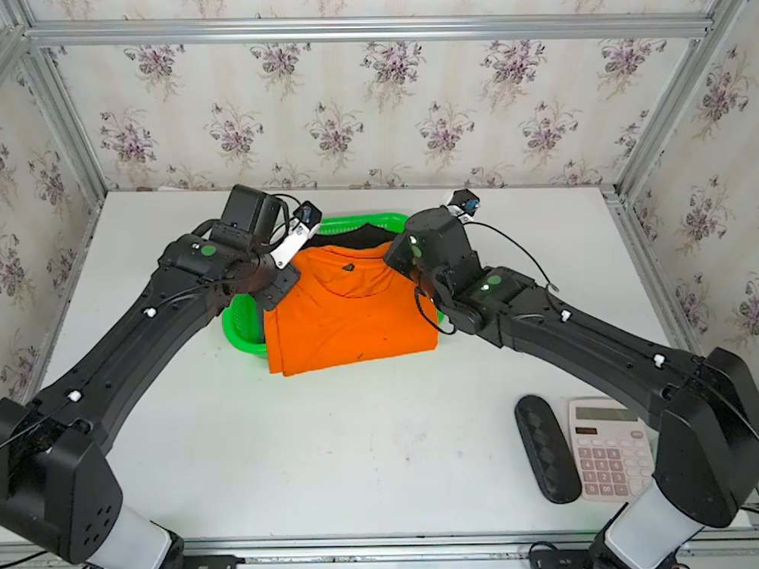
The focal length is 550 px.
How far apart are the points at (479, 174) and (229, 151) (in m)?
0.56
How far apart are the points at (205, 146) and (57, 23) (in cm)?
35.1
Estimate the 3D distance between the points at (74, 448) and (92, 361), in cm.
8.1
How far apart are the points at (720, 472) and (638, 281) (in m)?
0.71
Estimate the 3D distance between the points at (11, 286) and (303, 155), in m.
0.61
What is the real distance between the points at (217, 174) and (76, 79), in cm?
33.2
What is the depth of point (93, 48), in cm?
101.9
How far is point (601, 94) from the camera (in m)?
1.10
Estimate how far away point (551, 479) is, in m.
0.82
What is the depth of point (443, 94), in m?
1.11
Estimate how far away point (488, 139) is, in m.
1.18
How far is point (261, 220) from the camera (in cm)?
64.7
